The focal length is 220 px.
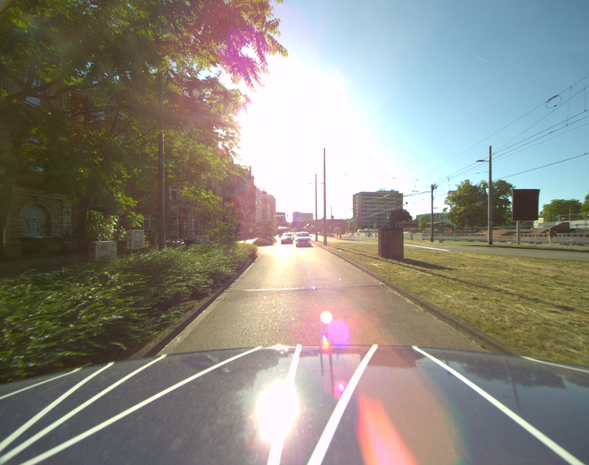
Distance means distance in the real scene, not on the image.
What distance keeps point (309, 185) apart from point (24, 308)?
31410 mm

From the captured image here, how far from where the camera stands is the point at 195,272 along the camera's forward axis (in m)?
5.83

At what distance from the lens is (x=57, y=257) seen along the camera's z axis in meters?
9.23

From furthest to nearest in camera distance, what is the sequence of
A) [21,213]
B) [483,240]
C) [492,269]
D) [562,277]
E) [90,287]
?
[483,240], [21,213], [492,269], [562,277], [90,287]

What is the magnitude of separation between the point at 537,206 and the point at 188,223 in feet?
130

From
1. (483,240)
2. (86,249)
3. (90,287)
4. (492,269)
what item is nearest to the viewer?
(90,287)

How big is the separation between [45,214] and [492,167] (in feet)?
119

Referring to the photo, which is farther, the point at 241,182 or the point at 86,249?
the point at 241,182

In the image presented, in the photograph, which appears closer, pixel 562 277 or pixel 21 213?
pixel 562 277

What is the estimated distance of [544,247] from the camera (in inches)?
850

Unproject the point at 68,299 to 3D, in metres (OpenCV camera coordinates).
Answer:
(-2.95, 0.87, 3.00)

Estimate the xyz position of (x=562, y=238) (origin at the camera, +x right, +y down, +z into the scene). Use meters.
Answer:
(26.05, 0.60, 21.21)

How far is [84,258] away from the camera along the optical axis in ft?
33.7

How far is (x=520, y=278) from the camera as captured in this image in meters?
7.68

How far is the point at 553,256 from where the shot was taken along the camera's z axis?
47.8 feet

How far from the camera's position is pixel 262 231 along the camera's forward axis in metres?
34.0

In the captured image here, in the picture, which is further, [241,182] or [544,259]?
[241,182]

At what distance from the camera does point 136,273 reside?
4.72 m

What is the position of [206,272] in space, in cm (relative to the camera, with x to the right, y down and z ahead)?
(-235, 107, 603)

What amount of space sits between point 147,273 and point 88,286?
43.3 inches

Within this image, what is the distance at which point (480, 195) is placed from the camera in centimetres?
7735

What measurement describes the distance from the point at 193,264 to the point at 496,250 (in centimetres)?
2472

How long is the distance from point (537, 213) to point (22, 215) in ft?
132
